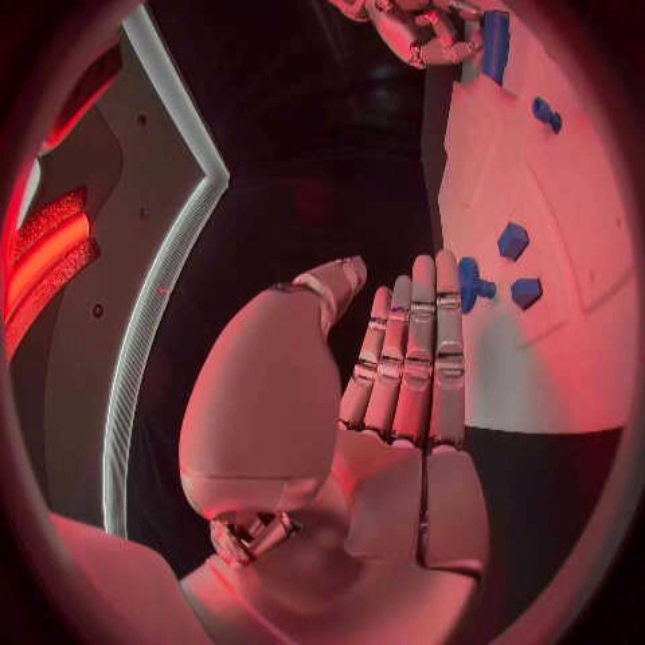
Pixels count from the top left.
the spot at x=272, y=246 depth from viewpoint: 93.1 cm.
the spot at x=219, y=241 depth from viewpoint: 107.3 cm.
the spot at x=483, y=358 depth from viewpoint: 14.3 cm.
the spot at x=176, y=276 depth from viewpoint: 107.5 cm.
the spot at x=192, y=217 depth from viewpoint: 109.6 cm.
